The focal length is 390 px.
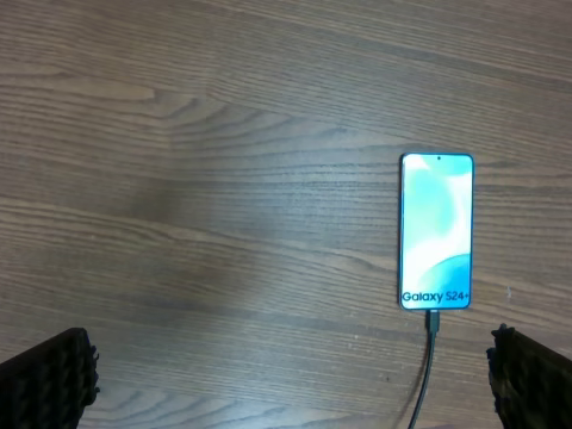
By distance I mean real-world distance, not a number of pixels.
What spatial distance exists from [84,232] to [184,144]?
0.406 feet

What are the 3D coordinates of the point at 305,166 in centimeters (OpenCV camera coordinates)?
(1.9, -4.7, 38.0)

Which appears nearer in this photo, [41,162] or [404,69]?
[41,162]

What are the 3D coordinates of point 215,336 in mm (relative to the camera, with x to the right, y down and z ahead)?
(-69, 118, 374)

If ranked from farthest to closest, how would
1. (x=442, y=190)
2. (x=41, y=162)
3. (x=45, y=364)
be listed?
(x=442, y=190), (x=41, y=162), (x=45, y=364)

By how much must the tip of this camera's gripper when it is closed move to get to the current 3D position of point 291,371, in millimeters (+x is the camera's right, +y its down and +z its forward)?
(7, 122, 289)

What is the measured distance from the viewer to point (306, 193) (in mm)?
381

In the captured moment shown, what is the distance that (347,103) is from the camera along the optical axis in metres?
0.384

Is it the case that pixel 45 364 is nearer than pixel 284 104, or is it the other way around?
pixel 45 364

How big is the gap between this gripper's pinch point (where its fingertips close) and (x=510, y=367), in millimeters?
52

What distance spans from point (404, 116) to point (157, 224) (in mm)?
265

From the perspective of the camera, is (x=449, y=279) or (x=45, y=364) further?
(x=449, y=279)

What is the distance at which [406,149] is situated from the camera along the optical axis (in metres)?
0.392

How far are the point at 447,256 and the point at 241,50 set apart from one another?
0.287 metres

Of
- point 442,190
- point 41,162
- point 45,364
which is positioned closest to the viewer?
point 45,364

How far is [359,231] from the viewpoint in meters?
0.388

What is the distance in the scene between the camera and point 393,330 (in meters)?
0.396

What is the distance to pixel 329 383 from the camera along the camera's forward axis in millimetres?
390

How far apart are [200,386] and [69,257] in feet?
0.572

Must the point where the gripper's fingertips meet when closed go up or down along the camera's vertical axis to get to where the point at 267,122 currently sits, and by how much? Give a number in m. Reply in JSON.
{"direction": "up", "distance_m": 0.123}

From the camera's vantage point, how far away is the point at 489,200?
0.404m

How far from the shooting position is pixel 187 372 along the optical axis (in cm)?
37.3

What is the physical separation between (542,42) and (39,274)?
555 millimetres

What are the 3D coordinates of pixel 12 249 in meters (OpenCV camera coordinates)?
(-0.251, 0.032, 0.350)

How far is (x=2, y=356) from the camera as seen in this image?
352 mm

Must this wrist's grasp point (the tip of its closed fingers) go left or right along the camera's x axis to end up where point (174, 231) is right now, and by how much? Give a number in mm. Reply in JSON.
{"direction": "left", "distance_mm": 104}

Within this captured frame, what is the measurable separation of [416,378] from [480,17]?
14.93 inches
